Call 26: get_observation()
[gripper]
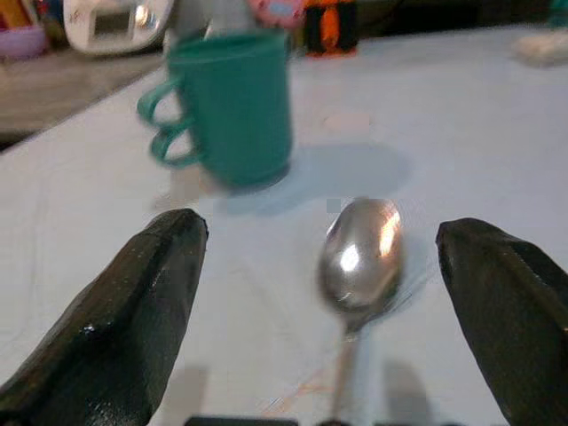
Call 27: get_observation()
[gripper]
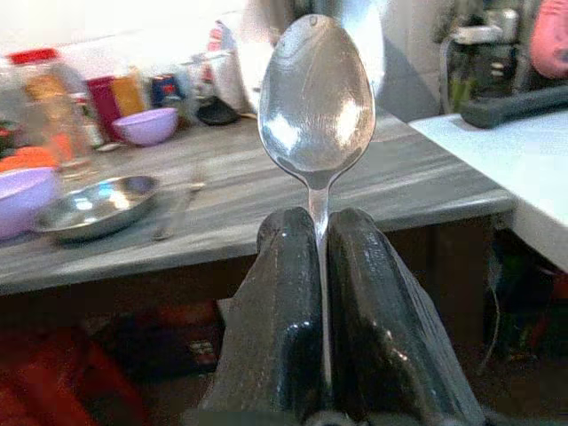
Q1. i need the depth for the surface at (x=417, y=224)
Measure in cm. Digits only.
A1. 36

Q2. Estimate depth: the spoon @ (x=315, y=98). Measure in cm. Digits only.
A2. 12

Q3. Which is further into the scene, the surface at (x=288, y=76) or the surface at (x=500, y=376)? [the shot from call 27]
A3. surface at (x=500, y=376)

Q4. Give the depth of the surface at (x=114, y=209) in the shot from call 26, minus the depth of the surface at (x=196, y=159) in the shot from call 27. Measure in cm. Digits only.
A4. -39

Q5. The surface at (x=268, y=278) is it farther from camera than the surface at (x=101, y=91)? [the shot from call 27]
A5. no

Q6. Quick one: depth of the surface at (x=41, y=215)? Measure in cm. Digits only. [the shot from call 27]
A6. 46

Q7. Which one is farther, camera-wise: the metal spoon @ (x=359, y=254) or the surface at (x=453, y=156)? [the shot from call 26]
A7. surface at (x=453, y=156)

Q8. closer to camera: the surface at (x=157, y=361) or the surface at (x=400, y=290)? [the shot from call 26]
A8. surface at (x=157, y=361)

